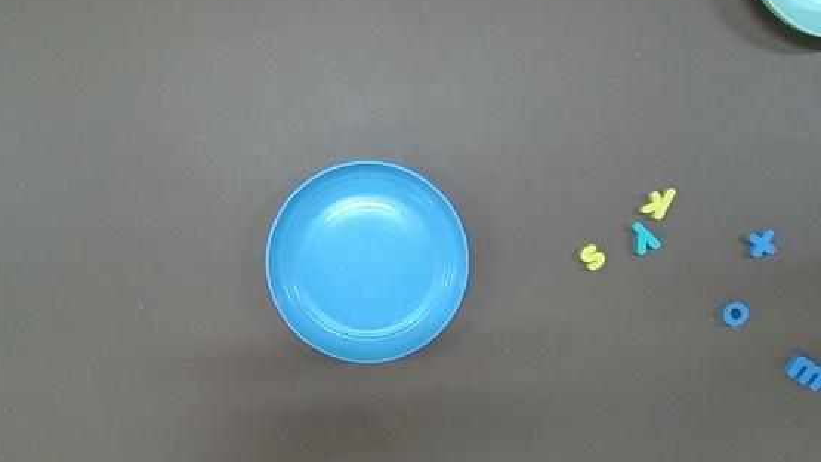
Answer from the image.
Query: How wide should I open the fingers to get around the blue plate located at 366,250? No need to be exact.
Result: I'd estimate 0.19 meters.
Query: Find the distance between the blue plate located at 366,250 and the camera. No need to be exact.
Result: I'd estimate 0.57 meters.
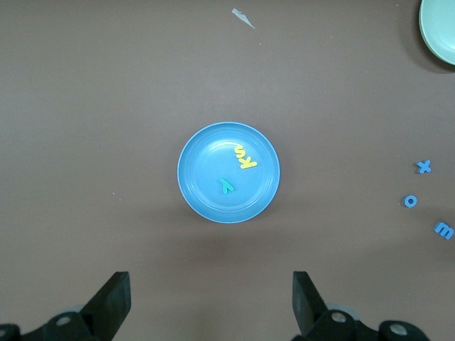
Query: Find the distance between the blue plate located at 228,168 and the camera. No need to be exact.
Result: I'd estimate 0.54 meters.
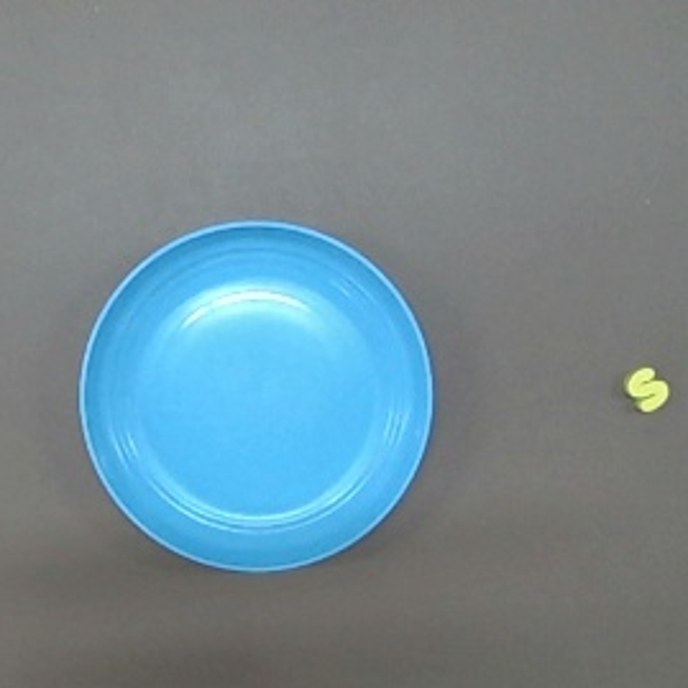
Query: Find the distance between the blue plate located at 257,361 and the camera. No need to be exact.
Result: I'd estimate 0.57 meters.
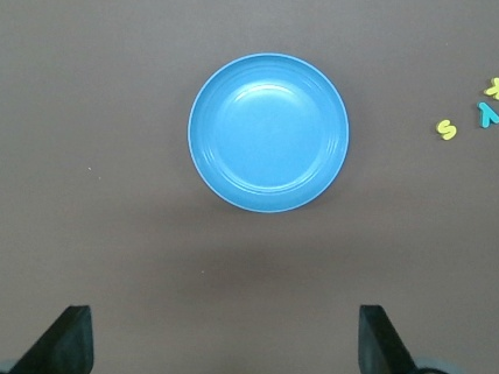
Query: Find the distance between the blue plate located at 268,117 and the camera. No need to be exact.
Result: I'd estimate 0.57 meters.
